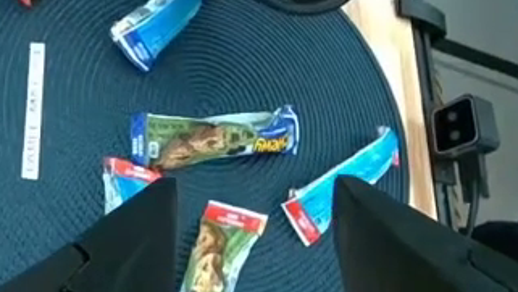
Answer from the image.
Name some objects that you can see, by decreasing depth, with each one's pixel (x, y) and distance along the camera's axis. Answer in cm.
- small black camera: [465, 125]; 43.8 cm
- blue snack bar packet: [309, 210]; 37.7 cm
- blue snack bar packet: [158, 141]; 35.2 cm
- white paper label strip: [33, 125]; 34.0 cm

